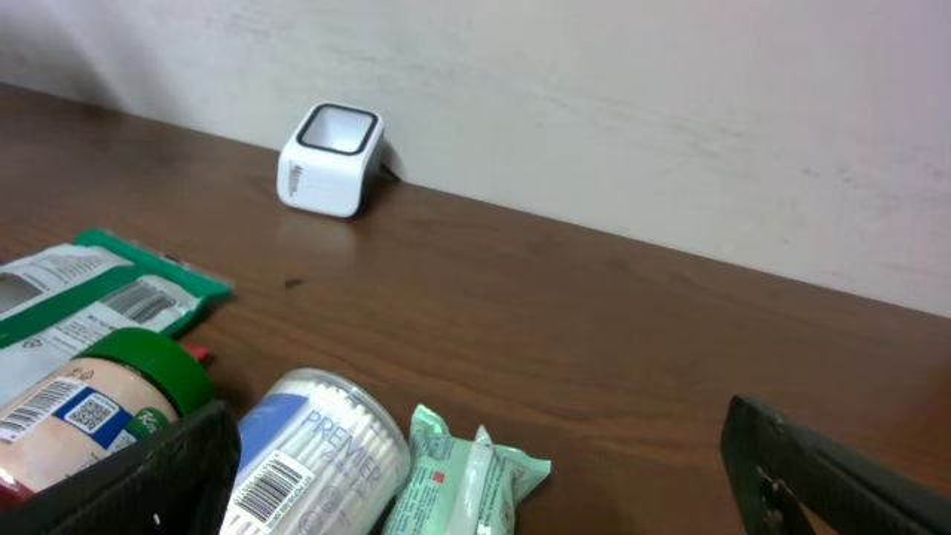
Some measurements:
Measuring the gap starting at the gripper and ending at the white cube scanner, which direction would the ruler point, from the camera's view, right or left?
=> left
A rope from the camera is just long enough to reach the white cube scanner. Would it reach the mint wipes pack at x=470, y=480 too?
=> yes
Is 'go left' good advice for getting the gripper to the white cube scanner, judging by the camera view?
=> yes
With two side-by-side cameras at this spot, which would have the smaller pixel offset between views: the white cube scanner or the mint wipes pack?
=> the white cube scanner
